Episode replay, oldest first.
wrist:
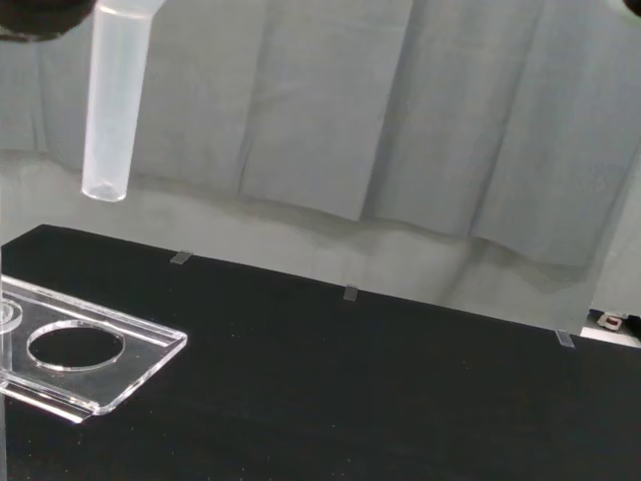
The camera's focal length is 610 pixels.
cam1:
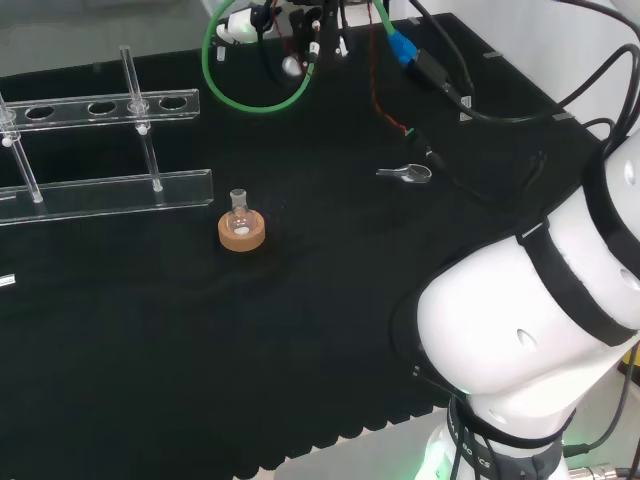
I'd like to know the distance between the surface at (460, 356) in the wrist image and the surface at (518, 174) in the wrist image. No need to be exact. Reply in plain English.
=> It's about 50 cm.
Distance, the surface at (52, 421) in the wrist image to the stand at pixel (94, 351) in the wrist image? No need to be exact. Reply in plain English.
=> Around 11 cm, point to point.
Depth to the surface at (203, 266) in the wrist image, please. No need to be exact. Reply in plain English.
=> Estimated at 85 cm.
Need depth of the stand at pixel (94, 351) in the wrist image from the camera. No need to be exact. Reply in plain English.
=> 62 cm.
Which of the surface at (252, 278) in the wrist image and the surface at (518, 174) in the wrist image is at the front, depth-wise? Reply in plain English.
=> The closer one is the surface at (252, 278) in the wrist image.
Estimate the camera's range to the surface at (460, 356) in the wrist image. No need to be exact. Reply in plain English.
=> 74 cm.
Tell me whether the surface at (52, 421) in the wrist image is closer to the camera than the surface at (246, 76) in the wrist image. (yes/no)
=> yes
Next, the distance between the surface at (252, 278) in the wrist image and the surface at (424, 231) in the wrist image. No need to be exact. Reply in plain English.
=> Roughly 46 cm in a straight line.
